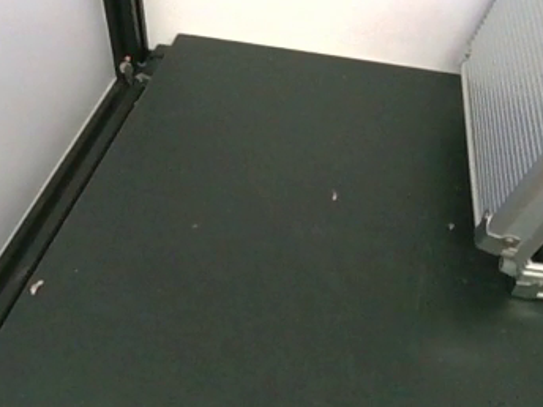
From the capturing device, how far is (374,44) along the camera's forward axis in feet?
1.916

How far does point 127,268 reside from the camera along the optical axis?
42.2cm

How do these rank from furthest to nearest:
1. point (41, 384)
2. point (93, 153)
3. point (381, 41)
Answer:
point (381, 41), point (93, 153), point (41, 384)

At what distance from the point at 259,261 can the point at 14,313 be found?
169 mm

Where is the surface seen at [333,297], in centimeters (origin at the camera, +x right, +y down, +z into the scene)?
(4.0, 6.2, 41.5)

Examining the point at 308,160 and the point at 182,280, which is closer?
the point at 182,280

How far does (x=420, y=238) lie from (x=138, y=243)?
7.89 inches

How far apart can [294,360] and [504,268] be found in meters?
0.152

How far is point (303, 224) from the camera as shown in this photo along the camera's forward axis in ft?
1.499

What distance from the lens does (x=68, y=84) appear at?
1.782 ft

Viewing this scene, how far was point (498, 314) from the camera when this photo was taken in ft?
1.353

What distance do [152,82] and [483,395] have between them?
37.5 centimetres

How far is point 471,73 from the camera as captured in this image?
49.6 centimetres

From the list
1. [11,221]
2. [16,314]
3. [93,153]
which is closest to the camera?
[16,314]

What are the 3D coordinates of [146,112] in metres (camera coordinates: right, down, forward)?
(-0.110, -0.079, 0.536)

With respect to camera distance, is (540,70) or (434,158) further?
(434,158)

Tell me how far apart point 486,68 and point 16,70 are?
0.348 metres

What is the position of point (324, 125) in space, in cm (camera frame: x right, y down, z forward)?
(4.3, -6.5, 53.2)

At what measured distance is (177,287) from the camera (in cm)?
41.3

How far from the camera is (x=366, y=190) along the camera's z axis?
1.586 ft

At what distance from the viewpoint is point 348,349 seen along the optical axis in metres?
0.389

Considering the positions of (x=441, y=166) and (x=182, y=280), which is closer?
(x=182, y=280)

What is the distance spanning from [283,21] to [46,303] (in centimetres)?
34.1
